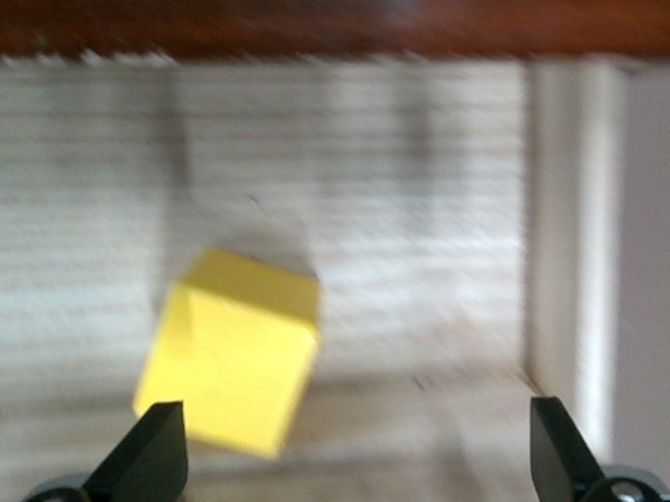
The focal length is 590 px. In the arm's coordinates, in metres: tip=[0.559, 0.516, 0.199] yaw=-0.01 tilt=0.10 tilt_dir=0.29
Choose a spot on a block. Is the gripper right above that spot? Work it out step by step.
Block: pixel (236, 343)
Where the gripper would land: (349, 320)
Offset right in the image ≈ -0.038 m
Offset up in the image ≈ 0.008 m, after correcting for the viewing angle (in raw pixels, the point is below the landing spot)
Image right, in the arm's axes = (cos(yaw), sin(yaw)) = (cos(-0.01), sin(-0.01)) = (1.000, -0.010)
Image up, in the arm's axes = (-sin(yaw), cos(yaw)) = (0.010, 1.000)
Move = offset right · image right + offset up · image up = -0.038 · (1.000, -0.010) + 0.008 · (0.010, 1.000) = (-0.038, 0.008) m
Target = tip + move = (0.559, 0.516) + (-0.038, 0.008) = (0.521, 0.524) m
Distance to move = √((-0.038)² + 0.008²) = 0.039 m
Lined up (within 0.02 m)? 0.039 ≥ 0.02, so no
